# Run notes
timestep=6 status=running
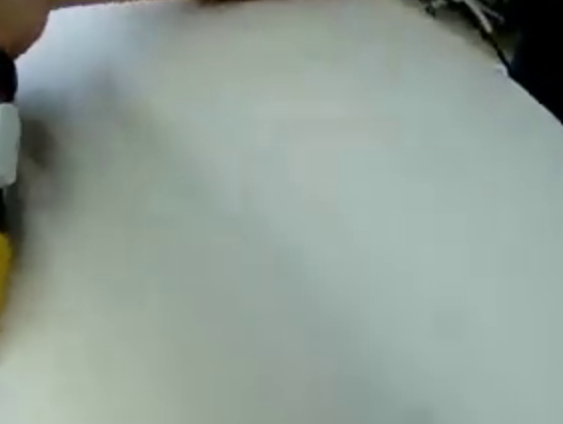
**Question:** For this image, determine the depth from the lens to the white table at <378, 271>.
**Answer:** roughly 0.171 m

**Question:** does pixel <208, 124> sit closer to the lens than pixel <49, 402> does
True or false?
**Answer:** false

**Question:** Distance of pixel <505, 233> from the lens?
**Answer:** roughly 0.198 m

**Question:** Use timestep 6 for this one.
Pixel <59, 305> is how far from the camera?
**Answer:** roughly 0.145 m

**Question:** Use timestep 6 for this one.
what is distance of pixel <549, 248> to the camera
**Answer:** roughly 0.198 m

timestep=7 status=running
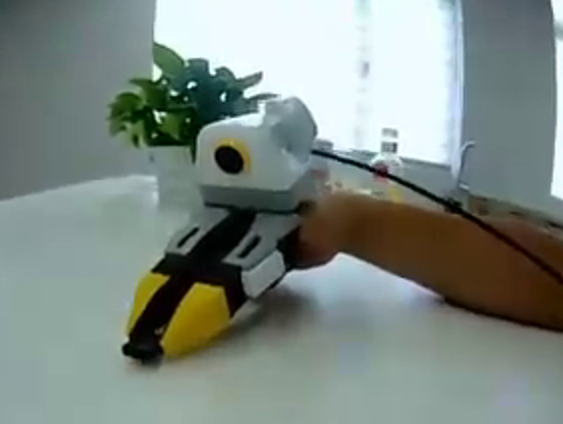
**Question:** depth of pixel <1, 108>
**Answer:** roughly 2.241 m

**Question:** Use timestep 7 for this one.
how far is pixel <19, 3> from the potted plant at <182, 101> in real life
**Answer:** roughly 2.246 m

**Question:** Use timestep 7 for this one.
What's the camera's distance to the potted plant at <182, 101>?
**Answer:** roughly 0.890 m

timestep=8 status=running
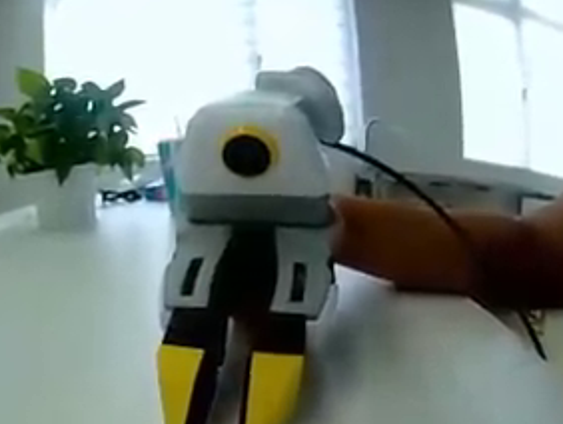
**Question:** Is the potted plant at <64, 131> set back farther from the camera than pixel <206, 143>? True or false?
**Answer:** true

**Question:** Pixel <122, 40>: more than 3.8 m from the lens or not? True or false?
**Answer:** false

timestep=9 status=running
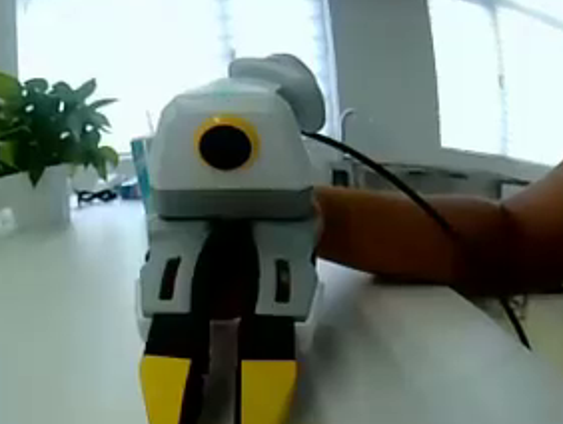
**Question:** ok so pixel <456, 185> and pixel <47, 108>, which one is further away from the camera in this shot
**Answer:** pixel <456, 185>

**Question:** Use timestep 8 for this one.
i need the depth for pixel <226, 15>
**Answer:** roughly 2.207 m

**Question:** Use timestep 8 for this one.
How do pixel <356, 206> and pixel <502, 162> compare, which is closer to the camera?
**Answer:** pixel <356, 206>

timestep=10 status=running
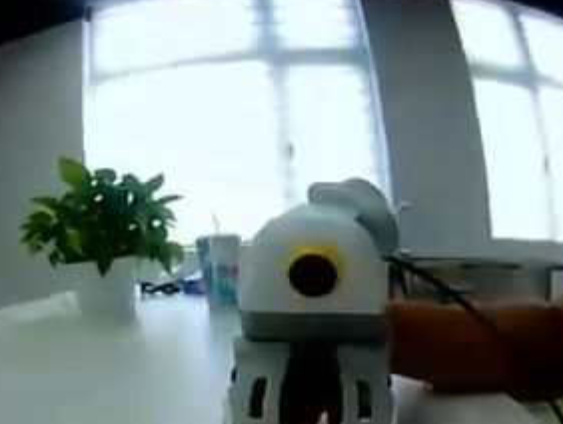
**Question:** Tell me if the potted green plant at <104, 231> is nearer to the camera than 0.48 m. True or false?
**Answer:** false

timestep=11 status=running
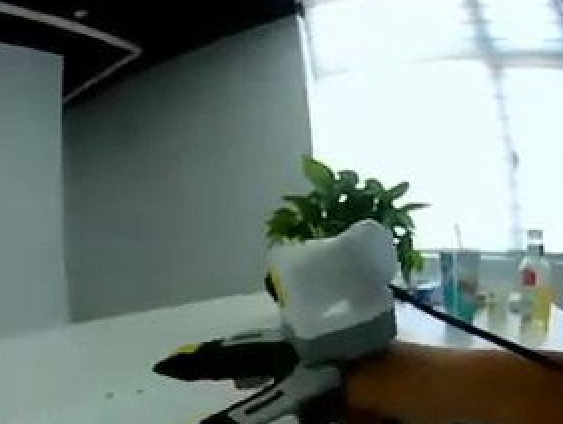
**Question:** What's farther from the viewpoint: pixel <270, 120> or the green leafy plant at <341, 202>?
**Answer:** pixel <270, 120>

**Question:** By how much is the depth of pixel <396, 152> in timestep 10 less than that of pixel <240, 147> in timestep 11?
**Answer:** 0.406 m

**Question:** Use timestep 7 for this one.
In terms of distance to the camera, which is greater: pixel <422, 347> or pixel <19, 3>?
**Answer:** pixel <19, 3>

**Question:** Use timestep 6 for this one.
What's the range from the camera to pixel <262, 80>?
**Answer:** roughly 0.243 m

